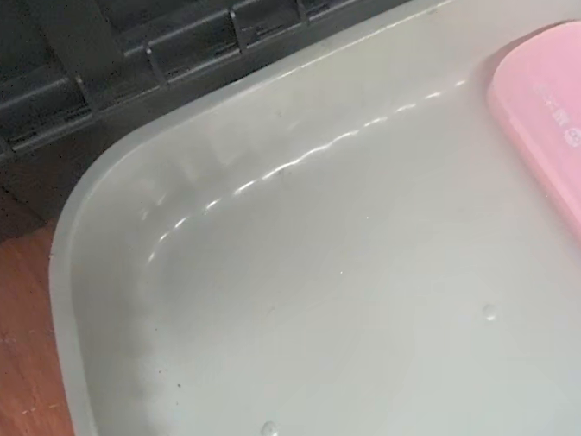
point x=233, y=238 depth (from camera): 292 millimetres
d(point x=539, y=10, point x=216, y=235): 196 millimetres
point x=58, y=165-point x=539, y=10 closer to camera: point x=58, y=165
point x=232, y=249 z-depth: 291 millimetres
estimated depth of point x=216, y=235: 293 millimetres
